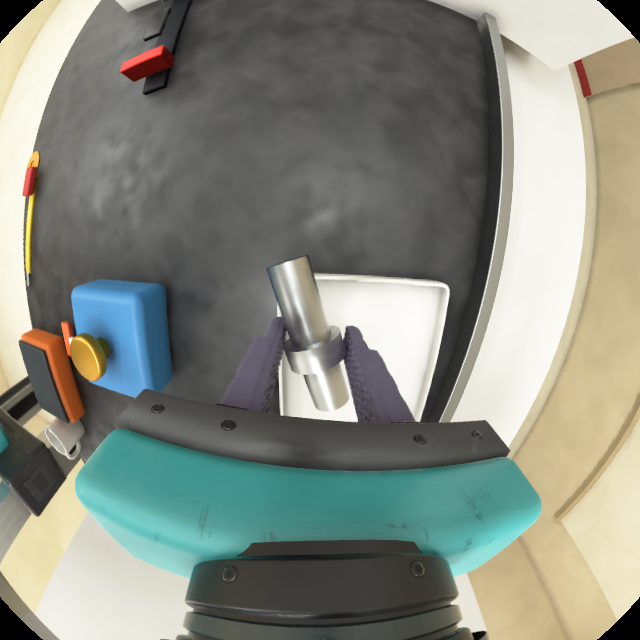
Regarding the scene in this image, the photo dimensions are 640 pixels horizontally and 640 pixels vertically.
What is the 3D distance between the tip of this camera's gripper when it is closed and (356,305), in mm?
78

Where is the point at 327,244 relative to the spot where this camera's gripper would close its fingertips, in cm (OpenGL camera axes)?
(1.2, 8.9, -4.3)

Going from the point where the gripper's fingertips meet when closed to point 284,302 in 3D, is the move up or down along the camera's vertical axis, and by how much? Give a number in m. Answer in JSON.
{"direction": "up", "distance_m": 0.024}

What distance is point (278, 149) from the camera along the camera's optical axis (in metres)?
0.218

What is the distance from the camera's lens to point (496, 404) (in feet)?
1.404

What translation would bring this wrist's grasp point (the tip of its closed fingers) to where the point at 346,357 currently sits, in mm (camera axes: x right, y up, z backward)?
(23, -15, 25)

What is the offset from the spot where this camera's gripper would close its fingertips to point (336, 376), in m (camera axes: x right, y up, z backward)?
(0.016, -0.029, 0.024)

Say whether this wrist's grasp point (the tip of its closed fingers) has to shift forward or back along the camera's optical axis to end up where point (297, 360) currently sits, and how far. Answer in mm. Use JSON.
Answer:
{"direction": "back", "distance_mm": 37}

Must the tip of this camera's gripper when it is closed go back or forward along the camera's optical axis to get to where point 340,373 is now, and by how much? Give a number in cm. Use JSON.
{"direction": "back", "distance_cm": 2.0}

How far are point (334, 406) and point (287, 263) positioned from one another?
0.111m

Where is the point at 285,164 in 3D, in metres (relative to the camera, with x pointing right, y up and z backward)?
(-0.035, 0.157, -0.223)

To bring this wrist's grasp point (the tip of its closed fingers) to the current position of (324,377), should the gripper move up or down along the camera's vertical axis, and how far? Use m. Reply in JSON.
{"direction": "down", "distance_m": 0.029}

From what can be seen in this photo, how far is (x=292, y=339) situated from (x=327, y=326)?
1.03 inches

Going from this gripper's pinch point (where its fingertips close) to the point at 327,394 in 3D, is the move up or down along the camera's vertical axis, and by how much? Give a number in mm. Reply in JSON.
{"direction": "down", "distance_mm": 43}

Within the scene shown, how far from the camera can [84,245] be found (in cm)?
23.4

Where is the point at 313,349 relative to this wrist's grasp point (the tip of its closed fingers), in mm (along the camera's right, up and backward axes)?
(0, -7, 43)

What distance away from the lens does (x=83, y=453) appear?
0.368 metres

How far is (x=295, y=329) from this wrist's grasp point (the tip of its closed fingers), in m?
0.040

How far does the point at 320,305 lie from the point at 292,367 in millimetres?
48

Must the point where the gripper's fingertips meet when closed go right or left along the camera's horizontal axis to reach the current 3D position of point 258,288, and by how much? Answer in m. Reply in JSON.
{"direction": "left", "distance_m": 0.061}
